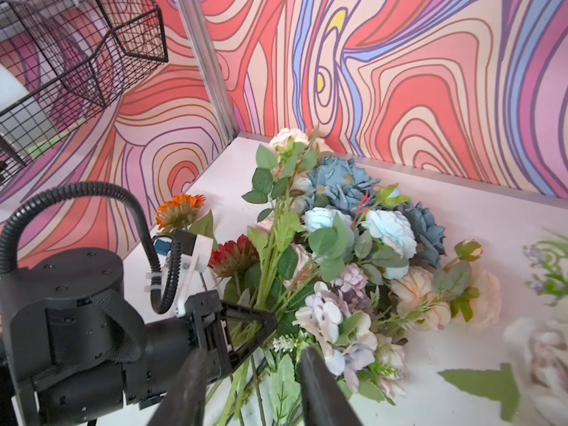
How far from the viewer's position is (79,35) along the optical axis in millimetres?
397

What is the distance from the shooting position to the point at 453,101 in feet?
1.533

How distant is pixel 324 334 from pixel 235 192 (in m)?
0.371

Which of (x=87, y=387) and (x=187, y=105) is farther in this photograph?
(x=187, y=105)

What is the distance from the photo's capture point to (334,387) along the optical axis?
3.03 inches

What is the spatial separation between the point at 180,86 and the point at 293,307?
51.6 centimetres

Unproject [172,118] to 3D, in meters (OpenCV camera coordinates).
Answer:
(-0.256, -0.201, 0.603)

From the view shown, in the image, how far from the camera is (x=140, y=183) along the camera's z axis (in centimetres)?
58.0

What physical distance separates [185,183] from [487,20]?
621 millimetres

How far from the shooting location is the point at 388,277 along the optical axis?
34.4 cm

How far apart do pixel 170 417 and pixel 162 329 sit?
20.0 centimetres

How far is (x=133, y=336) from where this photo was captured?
0.191 m

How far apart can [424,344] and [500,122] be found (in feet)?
1.087

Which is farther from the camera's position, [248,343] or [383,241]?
[383,241]

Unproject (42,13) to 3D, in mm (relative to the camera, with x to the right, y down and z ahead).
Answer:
(-339, -264, 347)

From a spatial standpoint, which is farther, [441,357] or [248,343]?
[441,357]

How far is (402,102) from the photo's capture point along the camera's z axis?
0.505 meters

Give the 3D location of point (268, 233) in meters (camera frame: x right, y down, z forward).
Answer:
(-0.023, 0.024, 0.367)

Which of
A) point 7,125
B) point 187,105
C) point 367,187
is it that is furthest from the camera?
point 187,105

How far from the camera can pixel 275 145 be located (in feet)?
1.054

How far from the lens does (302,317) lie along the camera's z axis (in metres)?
0.305

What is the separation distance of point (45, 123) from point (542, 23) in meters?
0.596

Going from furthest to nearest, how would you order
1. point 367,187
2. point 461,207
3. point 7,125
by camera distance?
point 461,207
point 367,187
point 7,125
